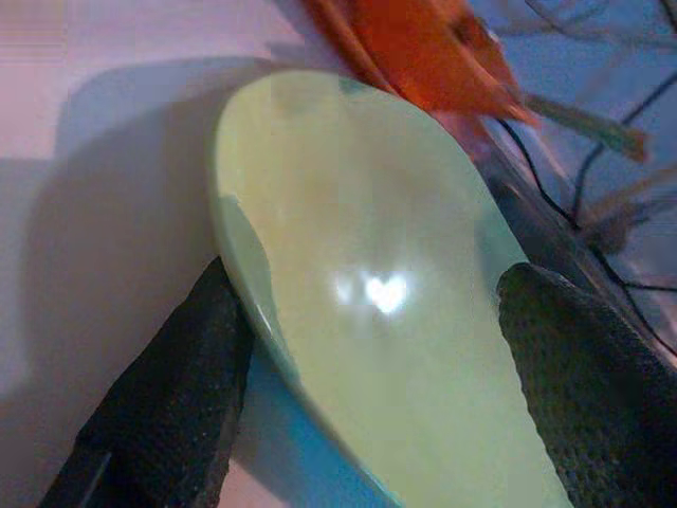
Identify the one closer to the camera: the surface at 617,445 or the surface at 99,227.

surface at 617,445

Say which is nearer to the lens: the surface at 610,66 or the surface at 209,357.

surface at 209,357

Depth to the surface at 434,129, please. (Unit: inches)

9.4

Need the farther of the surface at 637,391 and the surface at 381,113 from the camera.

surface at 381,113

how far is the surface at 610,66 from the surface at 99,227 in real life
(Unit: inches)

21.5

